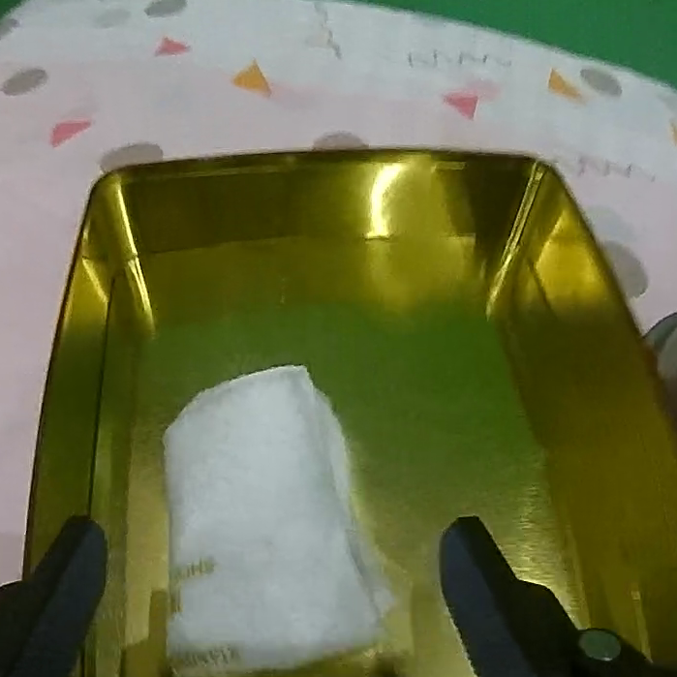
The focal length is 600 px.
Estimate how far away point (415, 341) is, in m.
0.213
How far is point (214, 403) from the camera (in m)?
0.166
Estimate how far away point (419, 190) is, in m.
0.215
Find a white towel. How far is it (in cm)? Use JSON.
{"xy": [273, 571], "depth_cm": 14.4}
